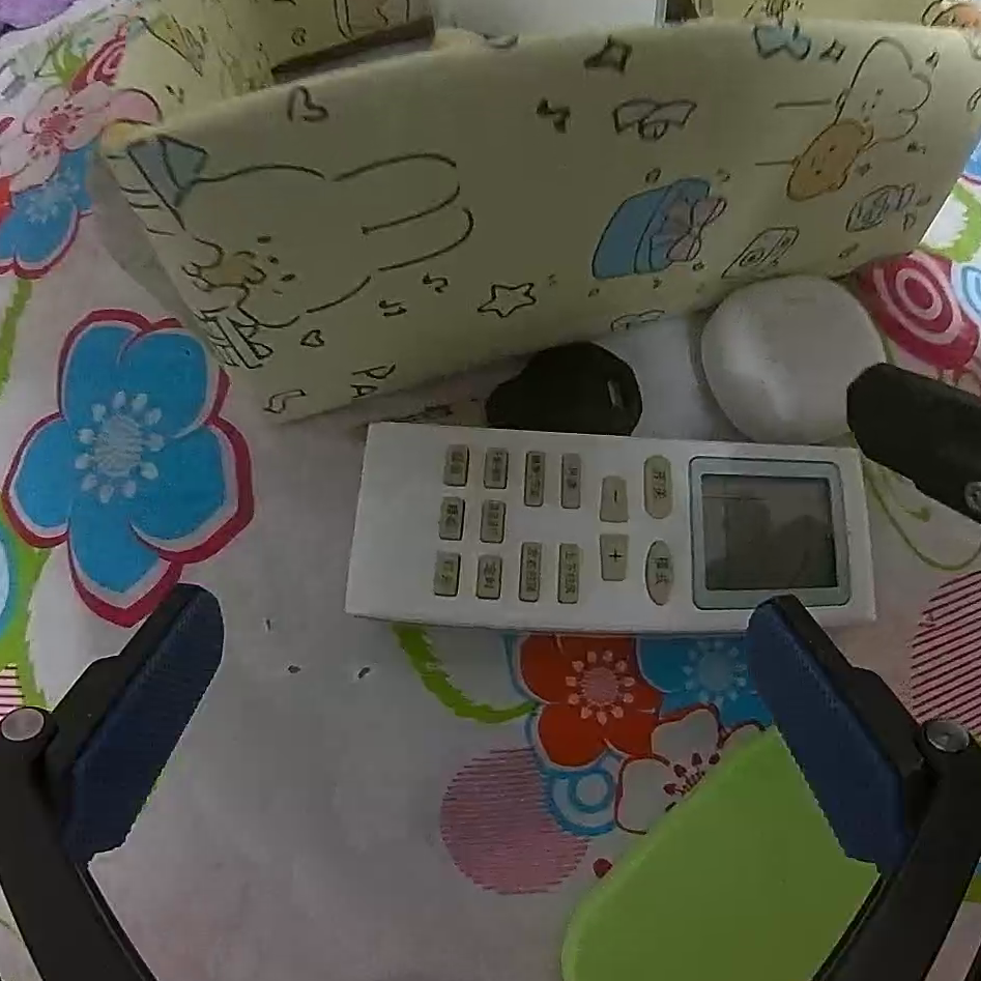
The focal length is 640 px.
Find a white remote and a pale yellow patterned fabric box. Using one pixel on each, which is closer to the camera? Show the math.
White remote: at (511, 529), depth ≈ 13.0 cm
Pale yellow patterned fabric box: at (378, 226), depth ≈ 10.2 cm
Comparison: 10.2 < 13.0
Answer: pale yellow patterned fabric box
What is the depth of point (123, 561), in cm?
14.6
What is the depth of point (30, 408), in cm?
16.5
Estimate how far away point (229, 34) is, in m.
0.14
